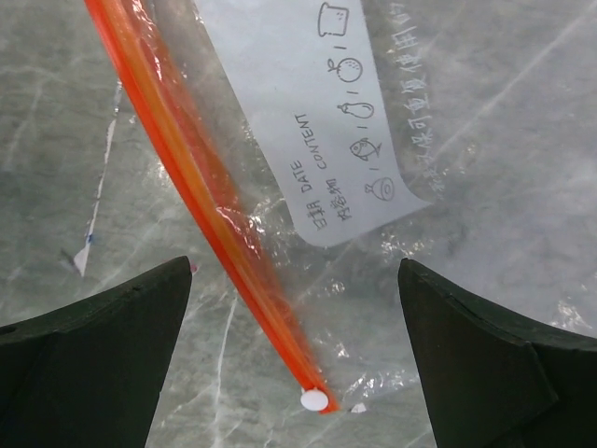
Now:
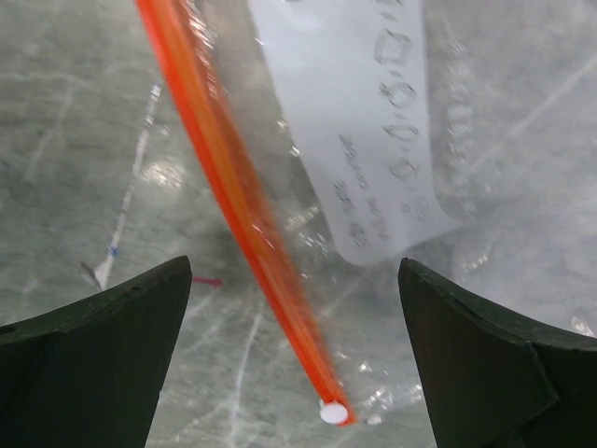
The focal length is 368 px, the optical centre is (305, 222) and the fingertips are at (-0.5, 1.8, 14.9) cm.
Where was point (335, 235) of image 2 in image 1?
[293, 216]
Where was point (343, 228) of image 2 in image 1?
[303, 209]
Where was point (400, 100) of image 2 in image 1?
[350, 75]
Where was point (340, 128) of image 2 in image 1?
[292, 107]
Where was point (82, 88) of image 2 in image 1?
[51, 80]
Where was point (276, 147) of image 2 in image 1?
[234, 130]
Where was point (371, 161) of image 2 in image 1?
[329, 140]
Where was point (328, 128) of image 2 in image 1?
[280, 107]
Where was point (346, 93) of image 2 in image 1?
[295, 71]
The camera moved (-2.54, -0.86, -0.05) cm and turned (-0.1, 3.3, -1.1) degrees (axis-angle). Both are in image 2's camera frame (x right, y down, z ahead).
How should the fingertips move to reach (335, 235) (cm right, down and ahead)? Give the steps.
Same point in image 1: (293, 216)
Lens distortion: small
With the camera's turn undone = (293, 216) rotated by (0.1, -3.3, 1.1) degrees = (272, 215)
Disparity in x = 272 - 335 = -63 px
Pixels from centre = 272 - 305 = -33 px
Depth = (focal length × move right - pixels from centre × move ahead) / disparity = (368 × (-2.54) - (-33) × (-0.05)) / (-63) = (-934.72 - 1.65) / (-63) = -936.37 / (-63) = 14.9 cm
Right of the camera = (x - centre x) × depth / focal length = (335 - 305) × 14.9 / 368 = 1.2 cm
Down from the camera = (y - centre y) × depth / focal length = (235 - 222) × 14.9 / 368 = 0.5 cm
Offset = (right, down, depth) - fingertips = (1.2, 0.5, 14.9) - (-0.5, 1.8, 14.9) = (1.7, -1.3, 0.0) cm
Would closing now pinch that exact spot? maybe
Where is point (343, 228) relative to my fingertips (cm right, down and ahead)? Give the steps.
Same point in image 1: (303, 209)
Lens distortion: small
With the camera's turn undone = (303, 209) rotated by (0.1, -3.3, 1.1) degrees = (282, 208)
Disparity in x = 282 - 343 = -61 px
Pixels from centre = 282 - 305 = -23 px
Depth = (focal length × move right - pixels from centre × move ahead) / disparity = (368 × (-2.54) - (-23) × (-0.05)) / (-61) = (-934.72 - 1.15) / (-61) = -935.87 / (-61) = 15.3 cm
Right of the camera = (x - centre x) × depth / focal length = (343 - 305) × 15.3 / 368 = 1.6 cm
Down from the camera = (y - centre y) × depth / focal length = (228 - 222) × 15.3 / 368 = 0.2 cm
Offset = (right, down, depth) - fingertips = (1.6, 0.2, 15.3) - (-0.5, 1.8, 14.9) = (2.1, -1.6, 0.4) cm
Would closing now pinch that exact spot? maybe
